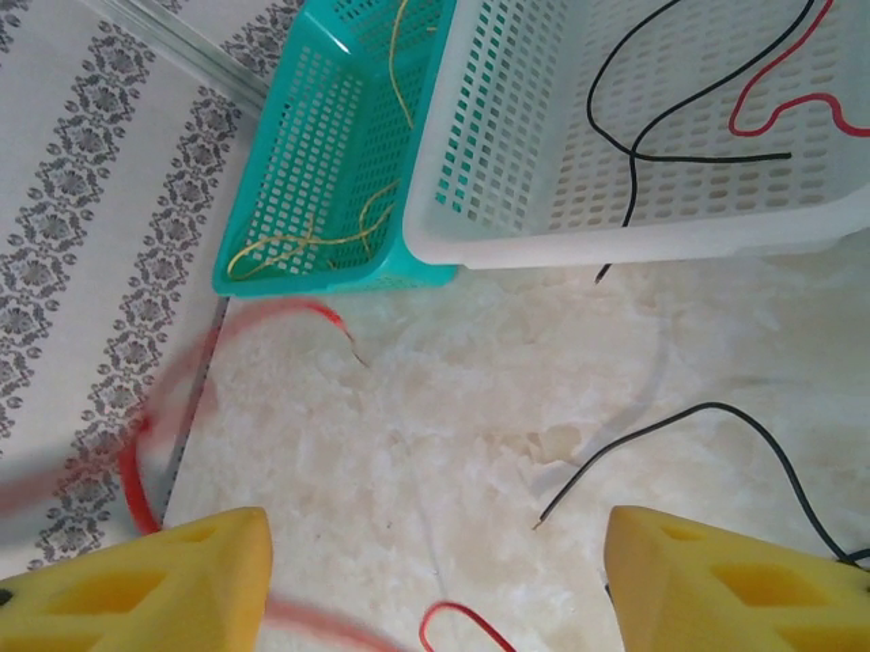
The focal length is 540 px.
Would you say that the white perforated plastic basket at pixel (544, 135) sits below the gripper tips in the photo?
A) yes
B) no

B) no

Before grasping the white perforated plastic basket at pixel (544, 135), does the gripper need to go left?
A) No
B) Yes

A) No

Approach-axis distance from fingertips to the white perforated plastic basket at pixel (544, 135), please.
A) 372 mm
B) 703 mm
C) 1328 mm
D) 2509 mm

A) 372 mm

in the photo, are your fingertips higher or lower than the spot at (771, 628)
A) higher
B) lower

A) higher

